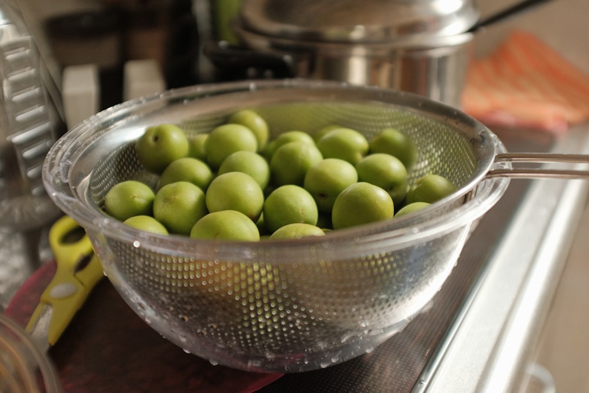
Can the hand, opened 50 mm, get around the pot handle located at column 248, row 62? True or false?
true
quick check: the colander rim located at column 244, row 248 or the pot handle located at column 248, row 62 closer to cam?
The nearer one is the colander rim.
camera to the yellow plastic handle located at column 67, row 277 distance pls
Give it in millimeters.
Looks like 530 mm.
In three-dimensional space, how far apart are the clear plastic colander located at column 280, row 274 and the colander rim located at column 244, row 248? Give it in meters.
I'd say 0.028 m.
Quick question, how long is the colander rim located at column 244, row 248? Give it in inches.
9.3 in.
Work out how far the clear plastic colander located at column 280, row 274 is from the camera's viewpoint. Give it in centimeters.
Close to 40.2 cm.
